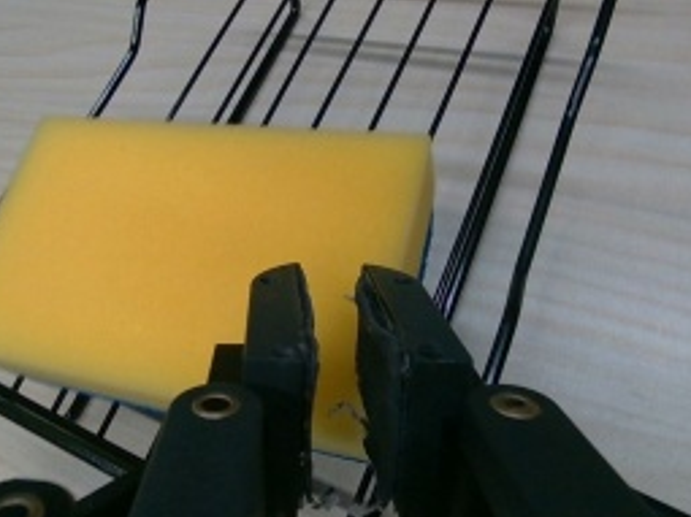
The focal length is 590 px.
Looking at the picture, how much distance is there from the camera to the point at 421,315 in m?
0.09

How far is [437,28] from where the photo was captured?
0.24 metres

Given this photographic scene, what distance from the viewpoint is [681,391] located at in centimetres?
16.2

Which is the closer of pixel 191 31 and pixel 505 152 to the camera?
pixel 505 152

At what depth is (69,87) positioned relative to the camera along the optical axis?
27.3 cm

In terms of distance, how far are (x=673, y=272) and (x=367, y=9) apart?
15.8 cm

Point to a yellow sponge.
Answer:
[193, 250]

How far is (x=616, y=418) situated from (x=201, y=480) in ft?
0.45

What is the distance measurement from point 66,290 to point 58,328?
10 mm

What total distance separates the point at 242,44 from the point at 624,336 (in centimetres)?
19.2

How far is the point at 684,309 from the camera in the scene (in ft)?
0.56

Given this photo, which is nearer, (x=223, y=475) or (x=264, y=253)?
(x=223, y=475)

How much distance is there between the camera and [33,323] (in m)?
0.15

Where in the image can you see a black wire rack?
[535, 185]

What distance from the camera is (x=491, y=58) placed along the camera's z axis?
22.9 cm

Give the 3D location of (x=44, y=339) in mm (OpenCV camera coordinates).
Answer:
(-78, 21, 143)

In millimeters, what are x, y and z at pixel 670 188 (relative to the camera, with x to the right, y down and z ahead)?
(97, -21, 190)

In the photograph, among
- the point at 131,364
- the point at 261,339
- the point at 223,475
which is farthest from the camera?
the point at 131,364

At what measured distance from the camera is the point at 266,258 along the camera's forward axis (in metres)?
0.14
